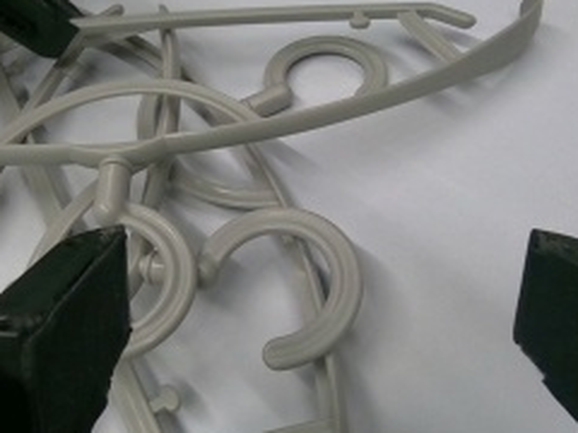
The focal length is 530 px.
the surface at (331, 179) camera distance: 243mm
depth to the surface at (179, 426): 184mm
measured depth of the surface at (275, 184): 238mm
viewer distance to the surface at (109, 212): 195mm
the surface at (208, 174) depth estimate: 253mm
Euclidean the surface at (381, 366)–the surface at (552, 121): 147mm
